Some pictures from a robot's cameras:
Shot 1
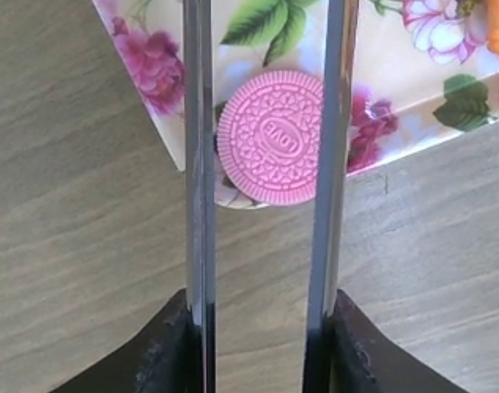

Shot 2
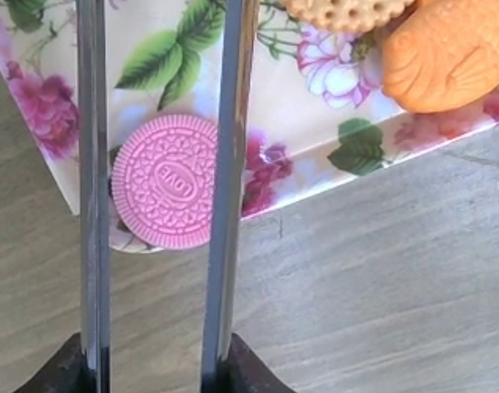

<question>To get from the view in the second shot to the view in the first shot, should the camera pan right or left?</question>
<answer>Left.</answer>
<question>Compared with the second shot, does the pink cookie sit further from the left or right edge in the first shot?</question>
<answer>Left.</answer>
